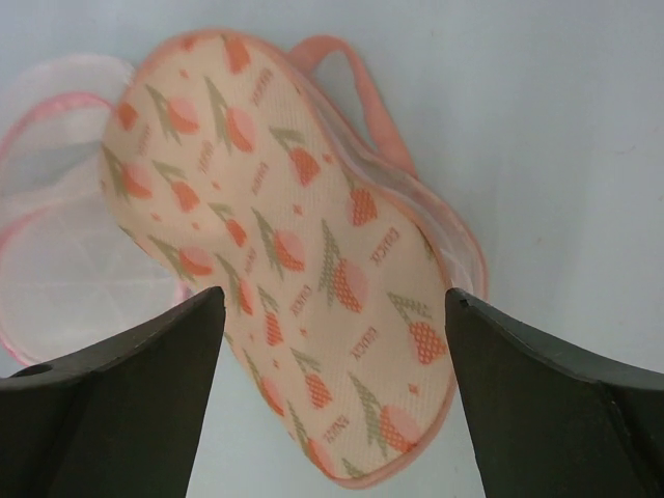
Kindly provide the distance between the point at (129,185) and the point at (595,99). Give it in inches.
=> 13.4in
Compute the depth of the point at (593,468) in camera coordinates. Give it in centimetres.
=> 6.6cm
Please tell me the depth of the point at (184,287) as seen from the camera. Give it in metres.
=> 0.336m
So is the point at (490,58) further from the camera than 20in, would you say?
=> no
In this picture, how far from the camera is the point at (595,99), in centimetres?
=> 27.9cm
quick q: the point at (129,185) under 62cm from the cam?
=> yes
